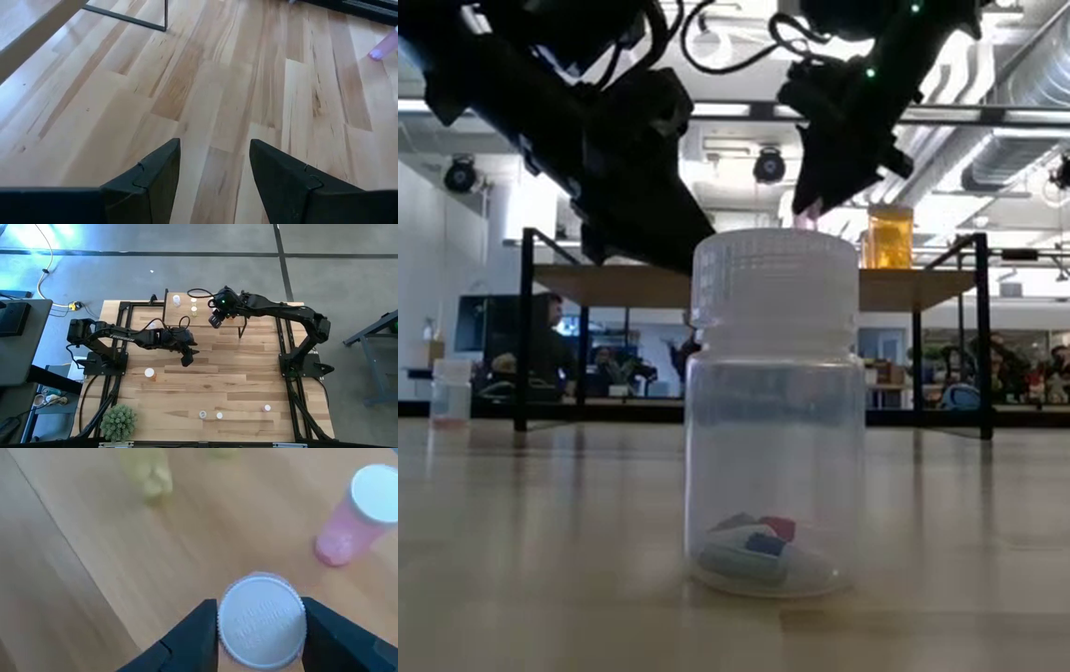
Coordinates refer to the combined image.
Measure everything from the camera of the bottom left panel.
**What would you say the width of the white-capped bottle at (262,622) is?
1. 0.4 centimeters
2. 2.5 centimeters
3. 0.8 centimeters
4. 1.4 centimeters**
2

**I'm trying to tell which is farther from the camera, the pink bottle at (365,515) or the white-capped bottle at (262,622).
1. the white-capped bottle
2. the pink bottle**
2

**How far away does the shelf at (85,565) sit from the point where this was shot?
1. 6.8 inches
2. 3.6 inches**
1

